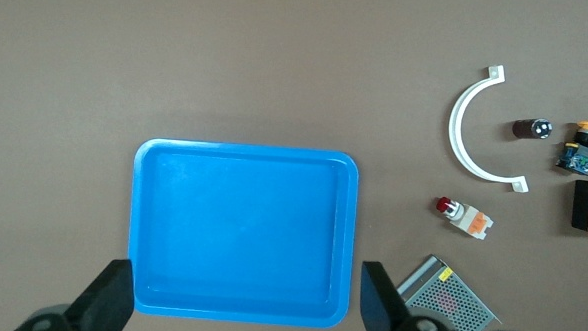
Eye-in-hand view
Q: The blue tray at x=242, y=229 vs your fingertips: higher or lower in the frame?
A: Higher.
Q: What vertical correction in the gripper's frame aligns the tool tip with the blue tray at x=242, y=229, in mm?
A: 120 millimeters down.
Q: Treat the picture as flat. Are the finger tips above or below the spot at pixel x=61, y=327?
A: Above.
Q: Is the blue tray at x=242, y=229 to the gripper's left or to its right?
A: Left.
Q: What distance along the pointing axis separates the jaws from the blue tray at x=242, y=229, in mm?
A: 426 millimeters.
